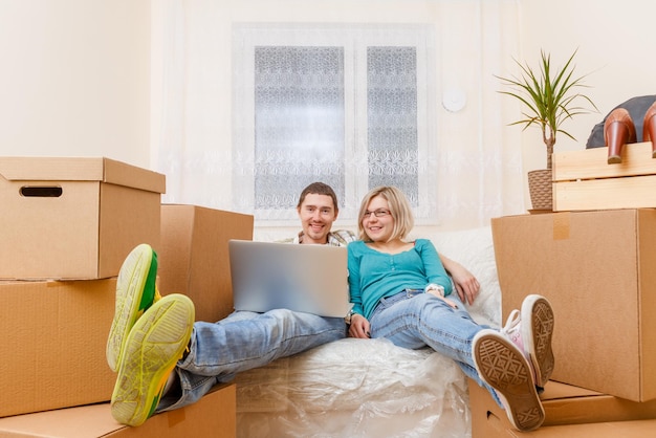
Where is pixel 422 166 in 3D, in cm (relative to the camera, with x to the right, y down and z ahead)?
(50, -28, 269)

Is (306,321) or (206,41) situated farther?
(206,41)

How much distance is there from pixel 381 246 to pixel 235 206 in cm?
108

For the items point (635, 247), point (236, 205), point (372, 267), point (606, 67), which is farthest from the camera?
point (236, 205)

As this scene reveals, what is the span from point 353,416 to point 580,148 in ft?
5.19

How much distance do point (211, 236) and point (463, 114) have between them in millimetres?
1678

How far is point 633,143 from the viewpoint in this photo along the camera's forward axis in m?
1.22

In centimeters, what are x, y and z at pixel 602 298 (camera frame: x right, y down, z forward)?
(63, 18, 118)

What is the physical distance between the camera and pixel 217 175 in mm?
2672

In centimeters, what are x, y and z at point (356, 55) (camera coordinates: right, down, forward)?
(15, -88, 273)

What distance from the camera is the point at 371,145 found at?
2697 millimetres

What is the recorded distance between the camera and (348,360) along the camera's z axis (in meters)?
1.40

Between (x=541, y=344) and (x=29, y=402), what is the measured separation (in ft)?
3.37

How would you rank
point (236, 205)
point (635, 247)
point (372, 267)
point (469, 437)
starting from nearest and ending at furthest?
1. point (635, 247)
2. point (469, 437)
3. point (372, 267)
4. point (236, 205)

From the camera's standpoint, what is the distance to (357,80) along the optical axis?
272 centimetres

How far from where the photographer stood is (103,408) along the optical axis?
1.04 meters

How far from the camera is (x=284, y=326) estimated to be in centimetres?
133

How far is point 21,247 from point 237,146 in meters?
1.72

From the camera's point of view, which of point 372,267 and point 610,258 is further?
point 372,267

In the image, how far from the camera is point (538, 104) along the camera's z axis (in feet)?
5.82

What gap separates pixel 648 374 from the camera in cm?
112

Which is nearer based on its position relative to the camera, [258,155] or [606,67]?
[606,67]

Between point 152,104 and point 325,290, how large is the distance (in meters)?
1.83
